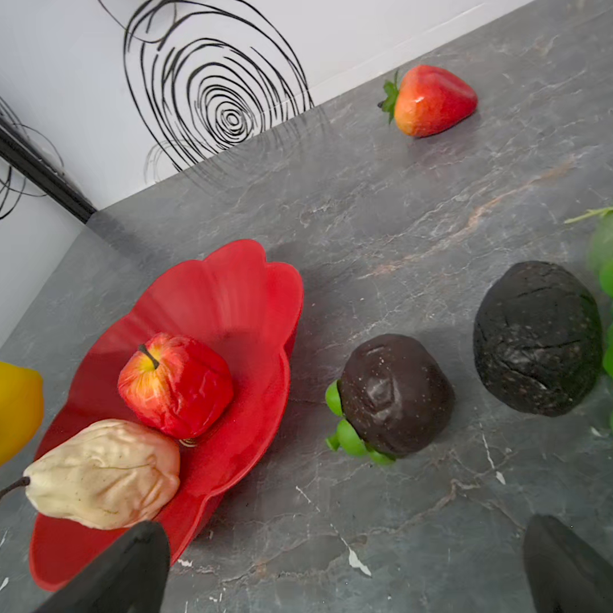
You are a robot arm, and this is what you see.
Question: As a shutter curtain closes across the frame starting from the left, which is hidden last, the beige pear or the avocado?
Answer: the avocado

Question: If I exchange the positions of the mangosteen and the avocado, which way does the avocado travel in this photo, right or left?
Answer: left

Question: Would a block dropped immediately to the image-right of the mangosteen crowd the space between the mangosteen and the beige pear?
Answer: no

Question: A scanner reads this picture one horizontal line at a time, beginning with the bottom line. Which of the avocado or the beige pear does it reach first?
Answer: the beige pear

